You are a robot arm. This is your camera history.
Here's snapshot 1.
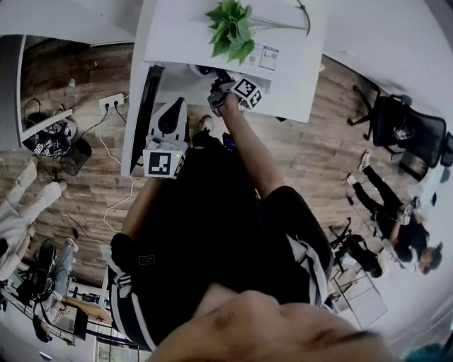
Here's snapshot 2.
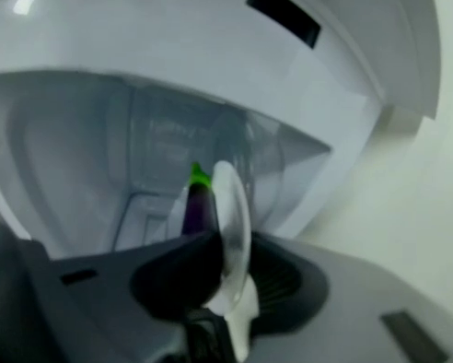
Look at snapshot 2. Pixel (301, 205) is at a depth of seventy-three millimetres.
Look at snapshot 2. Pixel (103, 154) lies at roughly one hundred eighty-two millimetres from the camera.
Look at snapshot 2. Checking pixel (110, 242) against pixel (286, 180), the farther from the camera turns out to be pixel (110, 242).
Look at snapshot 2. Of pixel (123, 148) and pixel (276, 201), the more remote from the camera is pixel (123, 148).
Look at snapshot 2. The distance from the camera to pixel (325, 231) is eighty-seven millimetres.
